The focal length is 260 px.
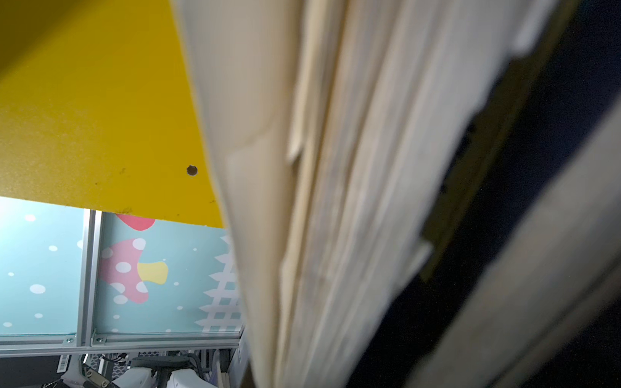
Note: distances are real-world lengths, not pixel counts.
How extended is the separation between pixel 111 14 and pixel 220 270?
2.109 feet

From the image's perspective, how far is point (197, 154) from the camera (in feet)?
0.47

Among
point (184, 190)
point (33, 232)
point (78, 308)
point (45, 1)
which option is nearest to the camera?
point (45, 1)

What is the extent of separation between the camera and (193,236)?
59.4cm

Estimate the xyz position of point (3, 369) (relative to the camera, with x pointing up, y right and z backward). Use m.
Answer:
(-0.444, -0.830, -0.627)

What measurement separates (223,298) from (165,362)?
0.633ft

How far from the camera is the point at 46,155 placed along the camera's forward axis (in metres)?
0.12

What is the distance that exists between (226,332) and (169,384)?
0.27 meters

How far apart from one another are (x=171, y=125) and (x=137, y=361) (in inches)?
26.20

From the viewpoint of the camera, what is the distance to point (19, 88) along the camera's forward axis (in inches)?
4.01

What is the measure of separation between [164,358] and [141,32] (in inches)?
27.81

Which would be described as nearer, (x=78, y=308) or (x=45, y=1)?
(x=45, y=1)

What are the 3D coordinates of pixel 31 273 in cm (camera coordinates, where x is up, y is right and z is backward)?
(-16.1, -60.4, -50.3)

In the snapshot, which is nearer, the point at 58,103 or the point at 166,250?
the point at 58,103

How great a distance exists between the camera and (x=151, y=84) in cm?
11.9

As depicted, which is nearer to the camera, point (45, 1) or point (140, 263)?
point (45, 1)

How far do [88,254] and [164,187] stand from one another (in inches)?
21.42

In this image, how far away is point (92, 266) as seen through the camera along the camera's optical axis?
522 millimetres

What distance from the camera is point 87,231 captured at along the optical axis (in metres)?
0.48

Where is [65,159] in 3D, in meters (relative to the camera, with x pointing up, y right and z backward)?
(0.017, -0.126, -0.120)

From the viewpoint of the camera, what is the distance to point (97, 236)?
495 millimetres

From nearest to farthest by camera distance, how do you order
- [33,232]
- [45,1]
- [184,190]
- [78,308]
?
[45,1], [184,190], [33,232], [78,308]

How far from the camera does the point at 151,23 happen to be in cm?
10.8
